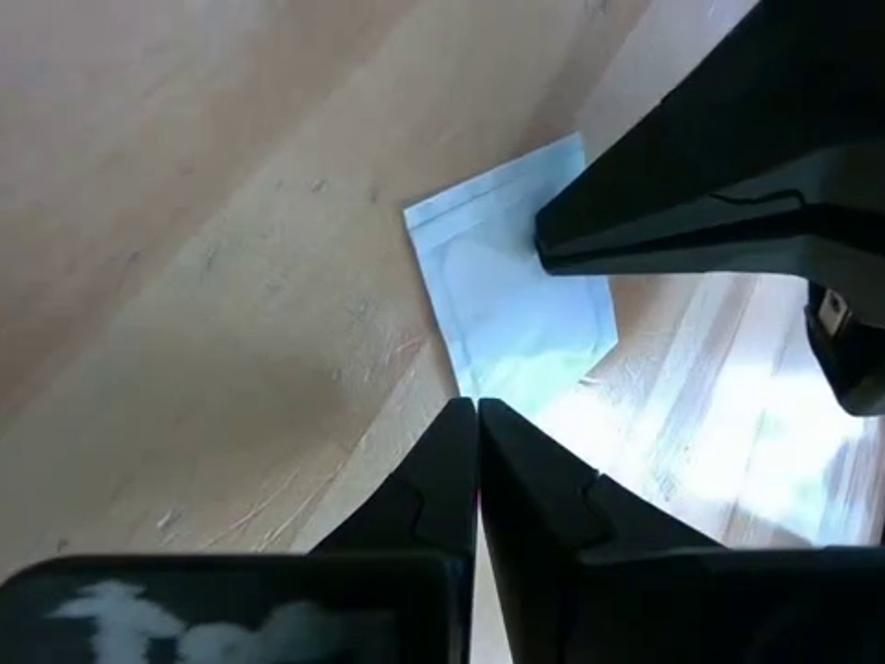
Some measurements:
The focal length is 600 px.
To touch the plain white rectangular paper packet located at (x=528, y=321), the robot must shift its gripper one centimetre right, one centimetre up and three centimetres forward.
